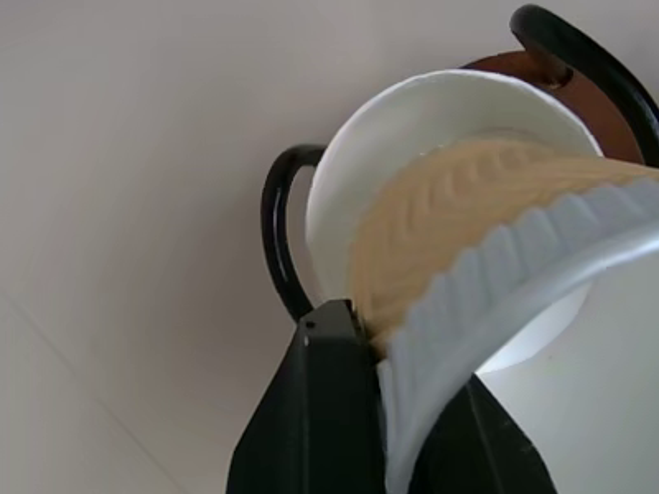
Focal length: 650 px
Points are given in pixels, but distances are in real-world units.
Estimate the distance that separates the spot at pixel (241, 447) and the spot at pixel (536, 343). around 9.9cm
What is the depth value of the spot at pixel (17, 284)? around 34.8cm
I want the depth gap: how far behind the spot at pixel (521, 321) is the spot at pixel (536, 343)? around 8.4cm
closest to cam between the spot at pixel (241, 447) and the spot at pixel (163, 470)? the spot at pixel (241, 447)
For my depth test, please say which of the spot at pixel (336, 450) and the spot at pixel (406, 119) is the farther object. the spot at pixel (406, 119)
Could you work out the distance between the spot at pixel (17, 284) and the spot at pixel (521, 321)? around 34.3cm
If I drew a straight line from the spot at pixel (163, 470) to the spot at pixel (336, 450), how long would it be? around 30.0cm
